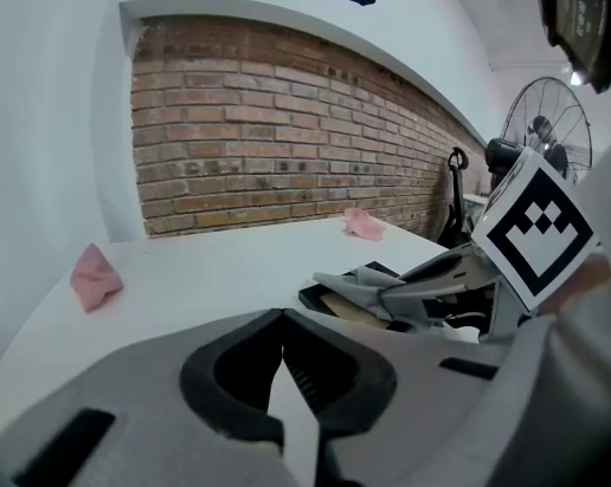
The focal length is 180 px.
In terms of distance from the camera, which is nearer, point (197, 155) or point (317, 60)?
point (197, 155)

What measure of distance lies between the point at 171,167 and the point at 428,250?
0.736 meters

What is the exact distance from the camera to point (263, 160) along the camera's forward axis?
1.848 feet

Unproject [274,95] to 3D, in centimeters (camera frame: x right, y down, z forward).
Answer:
(-9.5, -51.1, 48.3)

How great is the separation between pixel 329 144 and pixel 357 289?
65.3 cm

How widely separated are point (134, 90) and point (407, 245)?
87.2 cm

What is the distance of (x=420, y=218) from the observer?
4.181 ft

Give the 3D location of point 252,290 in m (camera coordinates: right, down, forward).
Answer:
(-0.070, 0.065, 0.233)

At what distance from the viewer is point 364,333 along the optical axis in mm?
83

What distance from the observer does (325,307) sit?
20.2 cm

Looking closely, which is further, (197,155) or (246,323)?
(197,155)

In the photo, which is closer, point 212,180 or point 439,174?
point 212,180

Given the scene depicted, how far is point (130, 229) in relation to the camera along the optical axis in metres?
0.368

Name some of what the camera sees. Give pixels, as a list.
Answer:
- fan (546,129)

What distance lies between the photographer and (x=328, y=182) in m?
0.737

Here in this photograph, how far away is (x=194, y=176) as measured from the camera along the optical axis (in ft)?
1.547

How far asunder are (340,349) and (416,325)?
15.1 cm

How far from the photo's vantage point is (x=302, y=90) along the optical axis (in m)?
0.520
